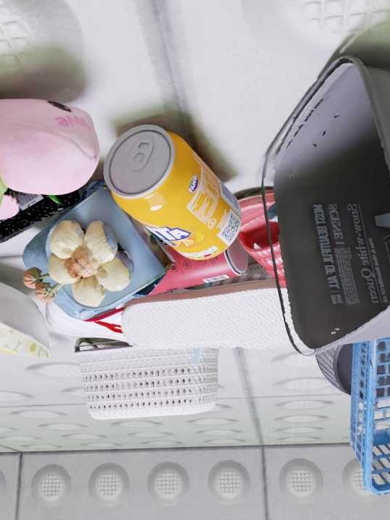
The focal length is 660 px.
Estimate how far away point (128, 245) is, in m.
0.622
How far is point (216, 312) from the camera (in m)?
0.821
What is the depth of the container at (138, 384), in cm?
112.6
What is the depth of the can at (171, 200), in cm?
60.5
